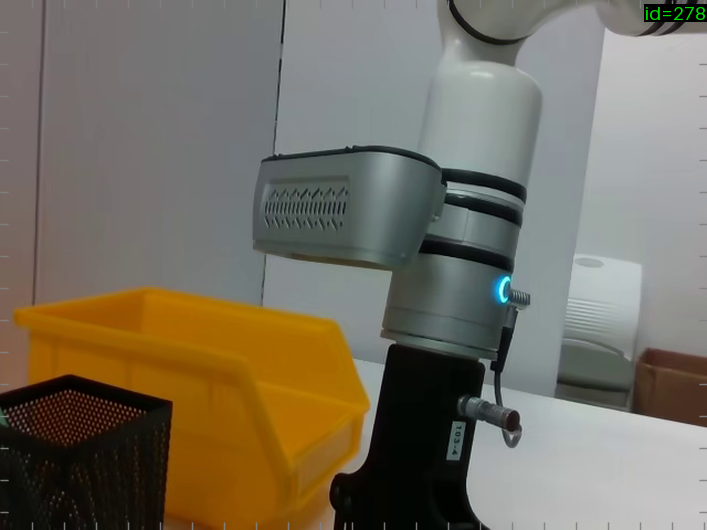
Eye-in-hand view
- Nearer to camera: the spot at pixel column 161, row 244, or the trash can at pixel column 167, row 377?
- the trash can at pixel column 167, row 377
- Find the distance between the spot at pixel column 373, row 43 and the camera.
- approx. 0.863 metres
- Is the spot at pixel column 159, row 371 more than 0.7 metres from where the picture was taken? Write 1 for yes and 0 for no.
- 0
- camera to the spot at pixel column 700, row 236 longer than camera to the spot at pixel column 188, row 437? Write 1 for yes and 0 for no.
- 1
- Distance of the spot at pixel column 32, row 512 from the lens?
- approx. 0.295 metres
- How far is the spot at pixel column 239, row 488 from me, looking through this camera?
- approx. 0.413 metres
